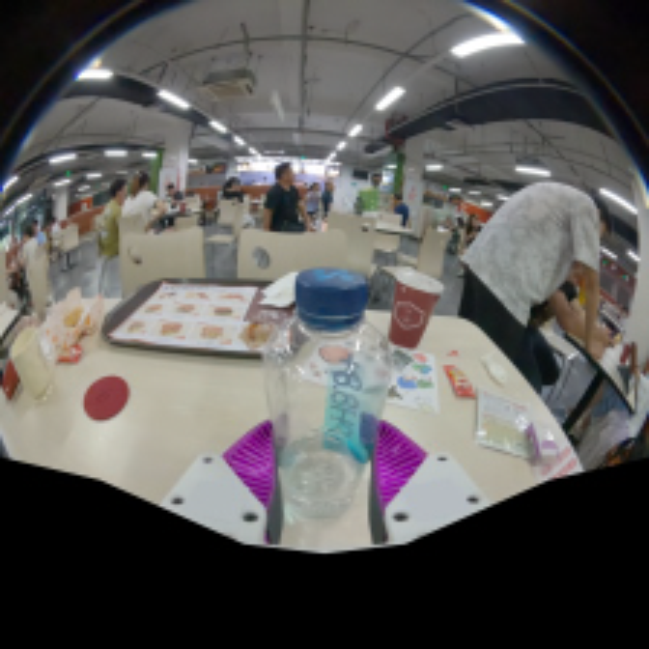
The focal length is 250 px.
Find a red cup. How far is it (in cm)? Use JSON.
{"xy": [418, 296], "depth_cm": 39.3}
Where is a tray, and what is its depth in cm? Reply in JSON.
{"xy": [126, 308], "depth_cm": 41.8}
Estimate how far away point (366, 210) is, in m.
2.240
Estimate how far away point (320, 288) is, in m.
0.082
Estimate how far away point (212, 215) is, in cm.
512.6
